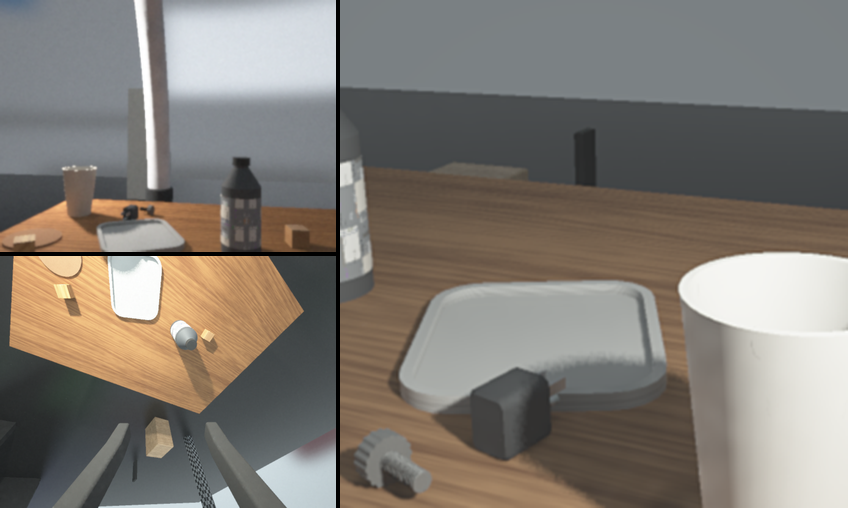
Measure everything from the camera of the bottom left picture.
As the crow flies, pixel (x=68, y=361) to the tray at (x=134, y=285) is 14.3 inches.
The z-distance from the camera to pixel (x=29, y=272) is 13.7 inches.
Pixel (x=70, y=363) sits 19.9 inches from the camera.
